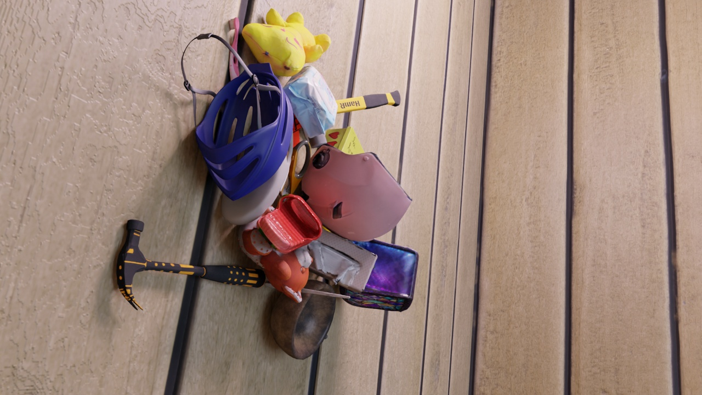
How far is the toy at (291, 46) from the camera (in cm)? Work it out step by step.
Opposite edges: (273, 73), (328, 35)
Actual span ≈ 13.2 cm
Span in the image = √((328 − 273)² + (73 − 35)²) = 67 px
Focal length ≈ 500 px
Depth = focal length × actual span ÷ span in the image = 500 × 13.2 ÷ 67 = 98.5 cm
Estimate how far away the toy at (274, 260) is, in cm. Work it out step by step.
Opposite edges: (239, 230), (307, 281)
Actual span ≈ 15.7 cm
Span in the image = √((307 − 239)² + (281 − 230)²) = 85 px
Depth = focal length × actual span ÷ span in the image = 500 × 15.7 ÷ 85 = 92.4 cm
